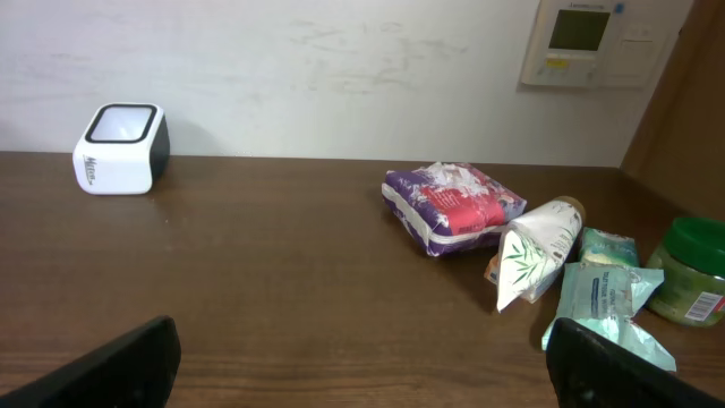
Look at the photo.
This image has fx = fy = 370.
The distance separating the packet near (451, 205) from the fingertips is 0.309 m.
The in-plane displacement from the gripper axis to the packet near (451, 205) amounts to 0.095 m right and 0.092 m down.
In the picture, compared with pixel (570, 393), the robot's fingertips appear higher.
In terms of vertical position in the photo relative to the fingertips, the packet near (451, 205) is further up.
